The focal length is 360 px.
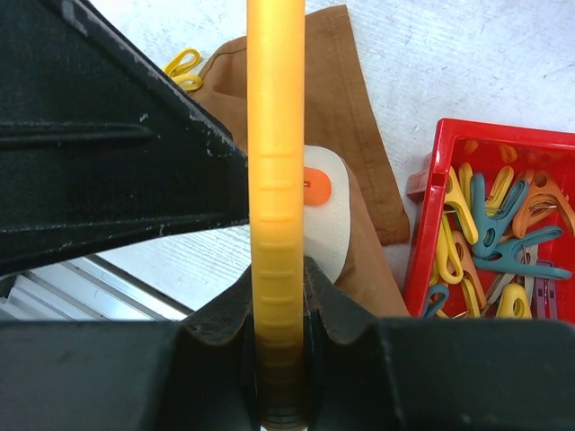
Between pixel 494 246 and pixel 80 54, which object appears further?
pixel 494 246

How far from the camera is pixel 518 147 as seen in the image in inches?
7.73

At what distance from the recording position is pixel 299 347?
7.5 cm

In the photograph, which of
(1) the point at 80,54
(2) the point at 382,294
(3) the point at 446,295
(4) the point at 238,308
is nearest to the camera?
(1) the point at 80,54

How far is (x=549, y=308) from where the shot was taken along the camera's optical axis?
0.235 metres

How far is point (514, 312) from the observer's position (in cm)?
23.8

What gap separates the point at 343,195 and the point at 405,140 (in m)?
0.151

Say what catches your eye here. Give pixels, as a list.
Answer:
- yellow hanger [274, 135]

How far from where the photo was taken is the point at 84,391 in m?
0.031

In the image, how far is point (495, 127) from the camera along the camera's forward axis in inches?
7.55

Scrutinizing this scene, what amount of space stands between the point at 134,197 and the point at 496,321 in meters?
0.071

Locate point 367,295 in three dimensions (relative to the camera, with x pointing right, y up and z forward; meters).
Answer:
(0.034, -0.035, 0.150)

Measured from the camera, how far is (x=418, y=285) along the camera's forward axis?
7.85 inches

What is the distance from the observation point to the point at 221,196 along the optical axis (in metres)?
0.086

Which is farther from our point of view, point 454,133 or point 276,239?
point 454,133

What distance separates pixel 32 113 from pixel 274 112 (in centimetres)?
4.5

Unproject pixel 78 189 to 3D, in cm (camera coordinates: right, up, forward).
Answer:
(-4.3, 0.5, 7.3)

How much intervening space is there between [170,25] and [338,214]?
26.4 centimetres
